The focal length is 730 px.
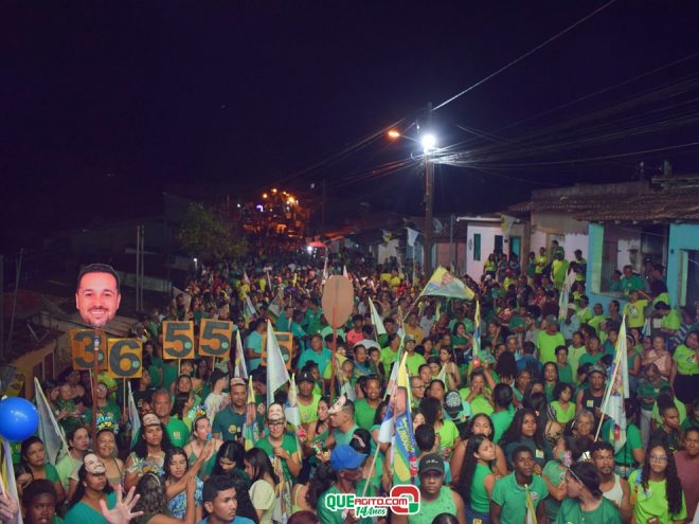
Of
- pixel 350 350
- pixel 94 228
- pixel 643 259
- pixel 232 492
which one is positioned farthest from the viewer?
pixel 94 228

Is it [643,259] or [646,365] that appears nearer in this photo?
[646,365]

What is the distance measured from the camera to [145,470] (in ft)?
19.5

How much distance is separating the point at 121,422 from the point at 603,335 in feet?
23.7

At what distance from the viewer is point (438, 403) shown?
23.7ft

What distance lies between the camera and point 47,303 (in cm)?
1731

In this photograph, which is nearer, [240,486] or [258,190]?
[240,486]

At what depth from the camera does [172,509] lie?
560 cm

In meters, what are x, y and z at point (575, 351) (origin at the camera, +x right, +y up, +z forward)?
(3.20, -1.27, 10.24)

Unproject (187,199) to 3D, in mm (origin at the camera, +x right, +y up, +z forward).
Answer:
(-10706, 4143, 48332)

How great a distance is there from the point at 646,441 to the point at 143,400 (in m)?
5.80

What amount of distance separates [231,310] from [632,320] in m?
8.42

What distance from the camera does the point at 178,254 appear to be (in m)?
42.4

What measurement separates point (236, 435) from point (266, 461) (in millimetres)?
1790

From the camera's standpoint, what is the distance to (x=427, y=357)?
34.9ft

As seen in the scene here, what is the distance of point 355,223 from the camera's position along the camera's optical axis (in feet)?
144

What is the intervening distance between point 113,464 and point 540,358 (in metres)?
6.67

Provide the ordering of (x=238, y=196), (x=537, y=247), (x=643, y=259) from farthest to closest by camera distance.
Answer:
(x=238, y=196) → (x=537, y=247) → (x=643, y=259)

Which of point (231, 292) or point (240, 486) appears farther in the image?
point (231, 292)

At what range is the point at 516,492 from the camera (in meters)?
5.65

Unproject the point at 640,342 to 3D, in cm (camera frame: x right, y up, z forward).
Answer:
(421, -116, 1046)

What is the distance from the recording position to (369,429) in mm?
7635

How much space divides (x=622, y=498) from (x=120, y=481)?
164 inches
